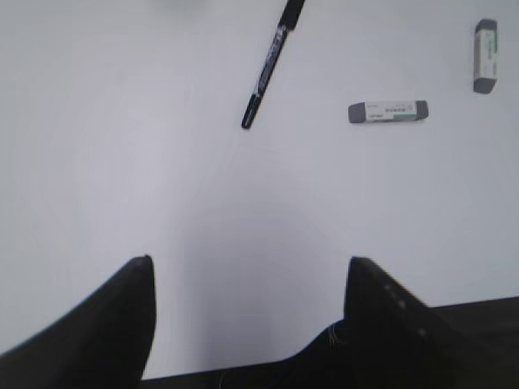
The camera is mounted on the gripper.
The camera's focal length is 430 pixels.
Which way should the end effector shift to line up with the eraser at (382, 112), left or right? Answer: right
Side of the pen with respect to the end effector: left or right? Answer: right
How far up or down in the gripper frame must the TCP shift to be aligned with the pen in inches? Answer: up by 2.5
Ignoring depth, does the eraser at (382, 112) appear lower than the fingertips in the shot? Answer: no
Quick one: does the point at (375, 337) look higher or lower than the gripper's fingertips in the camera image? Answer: lower
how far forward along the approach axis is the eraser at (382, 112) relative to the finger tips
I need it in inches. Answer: 10.0
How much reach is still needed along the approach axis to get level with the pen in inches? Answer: 11.4
